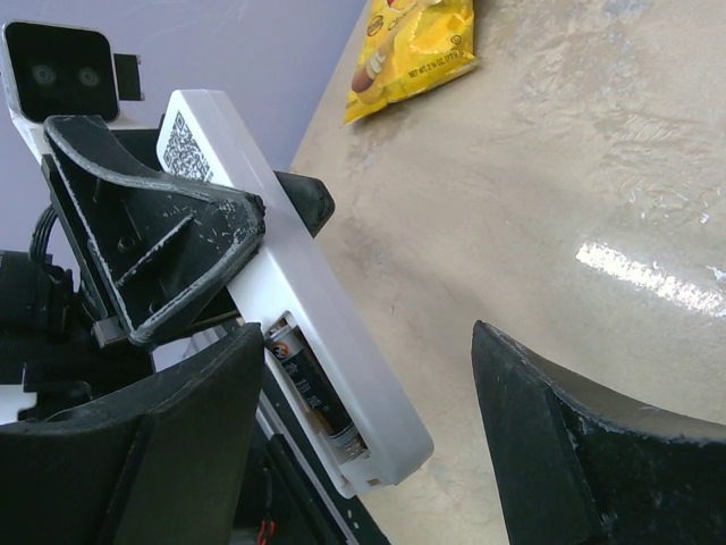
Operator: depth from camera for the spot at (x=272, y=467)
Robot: 43.7 cm.
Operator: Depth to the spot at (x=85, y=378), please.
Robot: 26.1 cm.
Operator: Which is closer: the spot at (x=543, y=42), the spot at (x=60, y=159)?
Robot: The spot at (x=60, y=159).
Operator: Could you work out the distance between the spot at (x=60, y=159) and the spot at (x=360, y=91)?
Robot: 33.4 cm.
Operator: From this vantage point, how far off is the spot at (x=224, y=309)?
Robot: 19.6 cm.
